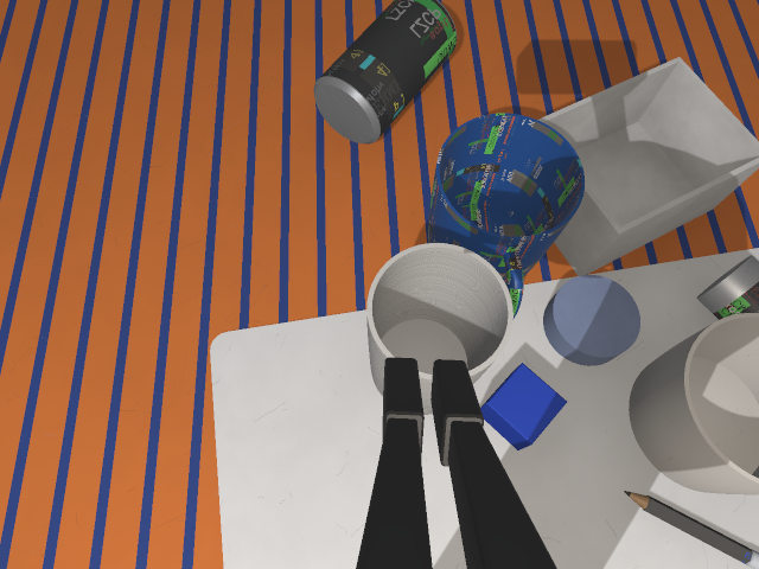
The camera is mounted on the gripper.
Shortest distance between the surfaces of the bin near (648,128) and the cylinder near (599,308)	8 millimetres
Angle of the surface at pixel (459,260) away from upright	0 degrees
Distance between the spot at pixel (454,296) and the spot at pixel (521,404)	81 millimetres
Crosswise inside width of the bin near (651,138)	94 millimetres
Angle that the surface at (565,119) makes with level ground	89 degrees
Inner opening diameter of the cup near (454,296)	72 millimetres
